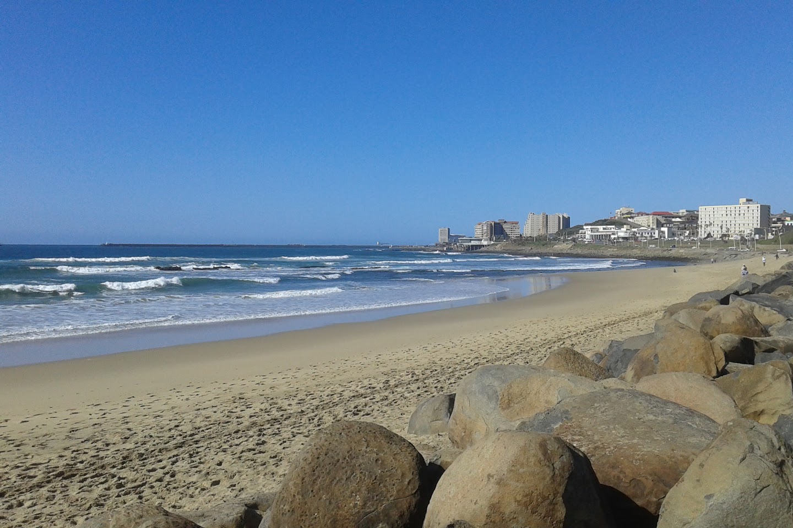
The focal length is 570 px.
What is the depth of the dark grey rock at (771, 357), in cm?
583.2
